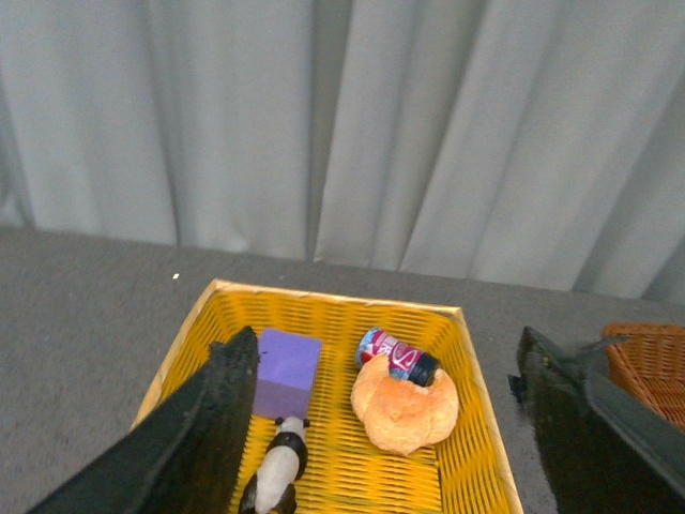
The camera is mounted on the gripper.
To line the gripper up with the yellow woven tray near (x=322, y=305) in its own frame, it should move 0.031 m to the left and 0.210 m down.
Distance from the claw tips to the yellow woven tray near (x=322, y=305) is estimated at 0.374 m.
